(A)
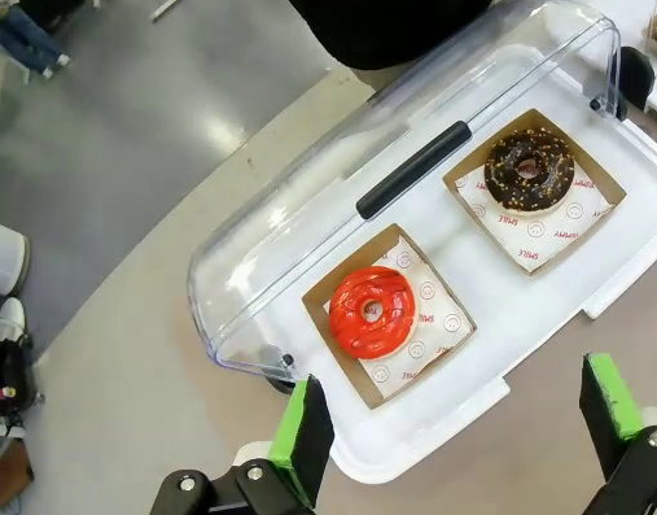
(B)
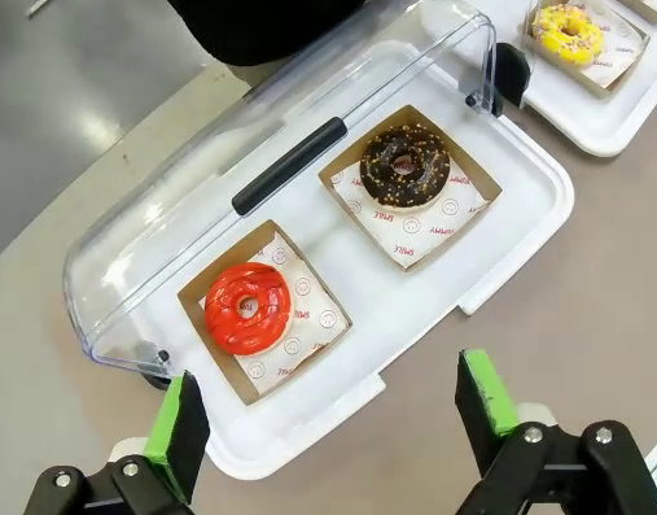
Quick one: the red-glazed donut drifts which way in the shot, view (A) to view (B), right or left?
left
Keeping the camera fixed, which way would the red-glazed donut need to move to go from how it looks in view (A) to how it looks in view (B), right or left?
left
